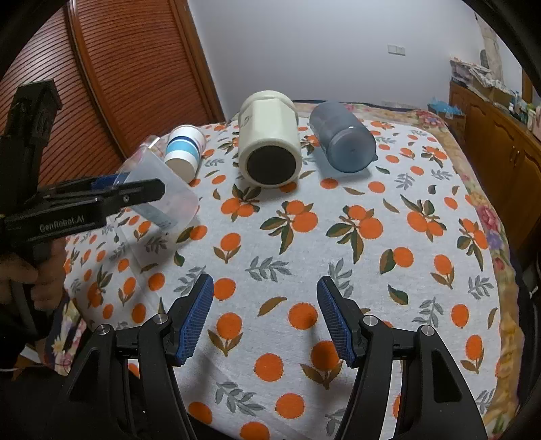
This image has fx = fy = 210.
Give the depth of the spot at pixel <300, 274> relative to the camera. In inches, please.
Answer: 6.4 inches.
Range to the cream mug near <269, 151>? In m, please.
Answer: 0.200 metres.
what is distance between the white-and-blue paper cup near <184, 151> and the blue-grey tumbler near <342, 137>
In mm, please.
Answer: 208 millimetres.
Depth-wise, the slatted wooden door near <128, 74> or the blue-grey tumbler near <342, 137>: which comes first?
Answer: The blue-grey tumbler.
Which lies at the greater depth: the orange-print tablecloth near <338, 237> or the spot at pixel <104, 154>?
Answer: The spot at pixel <104, 154>.
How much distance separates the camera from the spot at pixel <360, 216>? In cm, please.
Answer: 18.9 centimetres.
